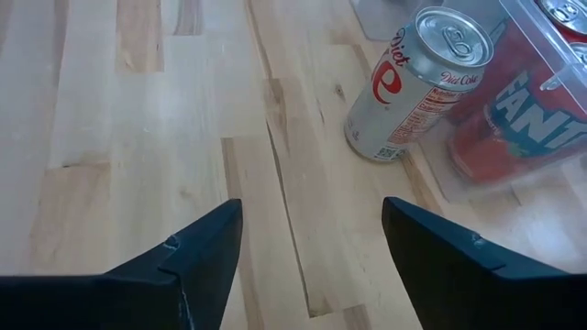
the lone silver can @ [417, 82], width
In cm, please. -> 6.3 cm
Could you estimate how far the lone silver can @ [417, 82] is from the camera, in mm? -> 195 mm
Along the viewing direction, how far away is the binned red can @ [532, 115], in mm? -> 213 mm
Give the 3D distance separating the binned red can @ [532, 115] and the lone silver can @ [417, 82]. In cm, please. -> 9.5 cm
